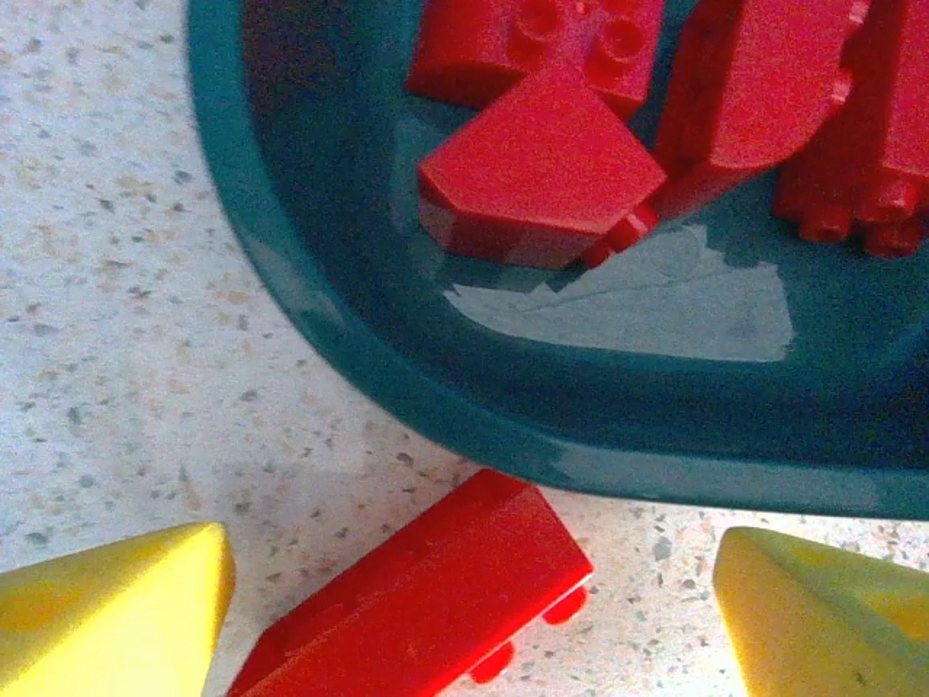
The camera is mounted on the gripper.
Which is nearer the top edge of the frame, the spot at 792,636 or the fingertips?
The fingertips

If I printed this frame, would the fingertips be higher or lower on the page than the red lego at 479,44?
Lower

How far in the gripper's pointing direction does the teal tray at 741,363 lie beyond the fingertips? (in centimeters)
4.4

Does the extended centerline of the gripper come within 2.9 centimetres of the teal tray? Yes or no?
No

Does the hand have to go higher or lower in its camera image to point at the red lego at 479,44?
up

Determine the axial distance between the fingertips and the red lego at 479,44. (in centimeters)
5.2

